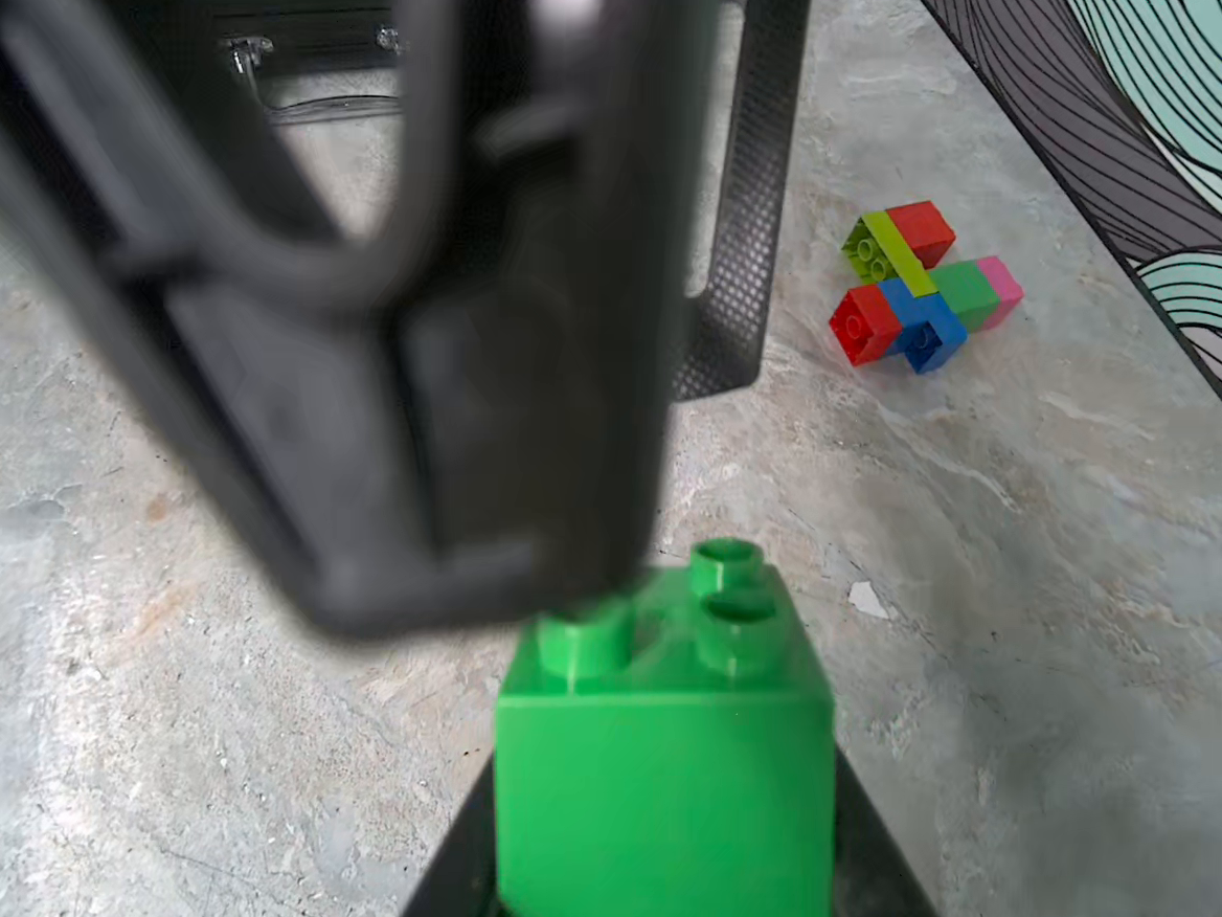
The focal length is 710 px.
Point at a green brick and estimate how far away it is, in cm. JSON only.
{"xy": [663, 764], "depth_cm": 6.6}
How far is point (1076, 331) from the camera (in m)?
0.48
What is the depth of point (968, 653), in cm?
34.9
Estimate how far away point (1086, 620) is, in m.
0.37
